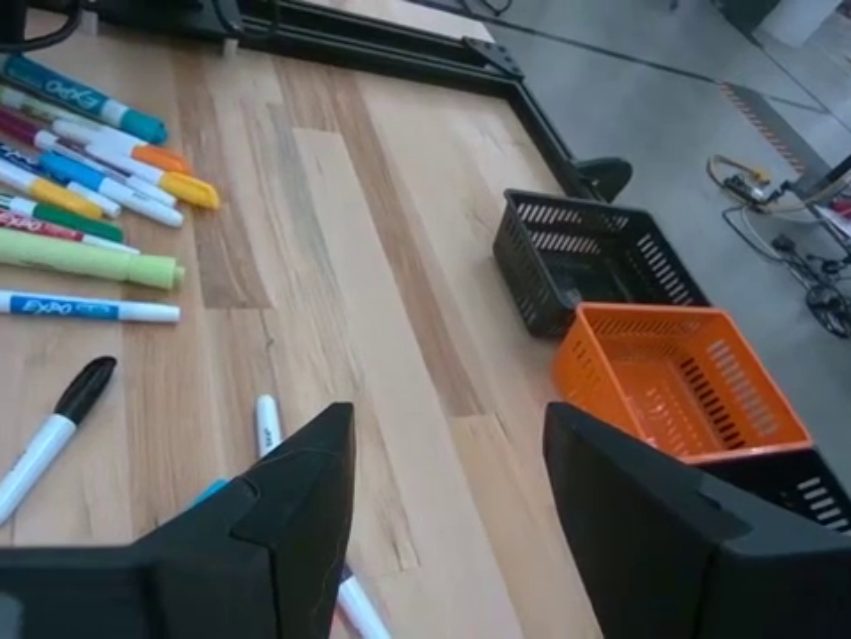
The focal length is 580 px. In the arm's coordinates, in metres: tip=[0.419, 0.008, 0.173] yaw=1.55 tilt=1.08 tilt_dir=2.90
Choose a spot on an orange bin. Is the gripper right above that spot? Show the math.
Orange bin: pixel (660, 370)
Where the gripper would land: (250, 622)
Offset right in the picture ≈ 0.287 m
Offset up in the picture ≈ 0.199 m
Picture right, in the arm's axes = (cos(yaw), sin(yaw)) = (cos(1.55), sin(1.55)) = (0.021, 1.000)
Picture up, in the arm's axes = (-sin(yaw), cos(yaw)) = (-1.000, 0.021)
Move = offset right · picture right + offset up · picture up = 0.287 · (0.021, 1.000) + 0.199 · (-1.000, 0.021) = (-0.193, 0.291) m
New position = tip + move = (0.419, 0.008) + (-0.193, 0.291) = (0.226, 0.299) m
Length of the move = √((-0.193)² + 0.291²) = 0.349 m
Lined up (within 0.02 m)? 0.349 ≥ 0.02, so no
